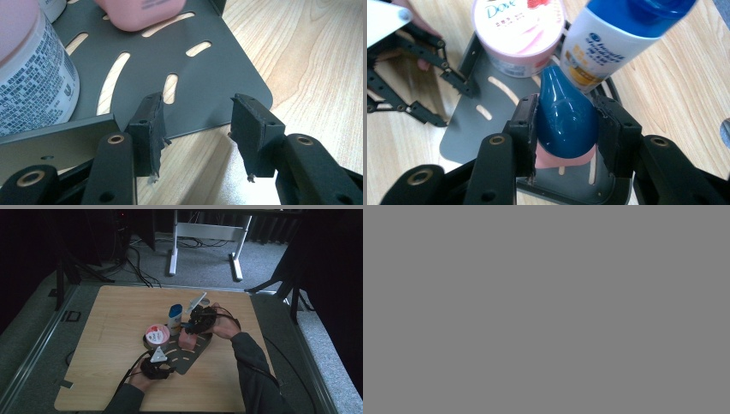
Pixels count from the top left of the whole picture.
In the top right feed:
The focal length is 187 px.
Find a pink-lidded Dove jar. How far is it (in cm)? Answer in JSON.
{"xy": [517, 26], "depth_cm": 18.8}
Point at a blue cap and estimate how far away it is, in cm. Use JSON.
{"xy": [636, 15], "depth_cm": 10.4}
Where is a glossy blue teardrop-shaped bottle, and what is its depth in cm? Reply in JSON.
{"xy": [565, 124], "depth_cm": 9.3}
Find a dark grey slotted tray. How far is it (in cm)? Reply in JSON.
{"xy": [463, 131], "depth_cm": 22.9}
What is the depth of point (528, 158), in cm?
7.6
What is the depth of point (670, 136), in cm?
25.9
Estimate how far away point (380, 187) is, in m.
0.209
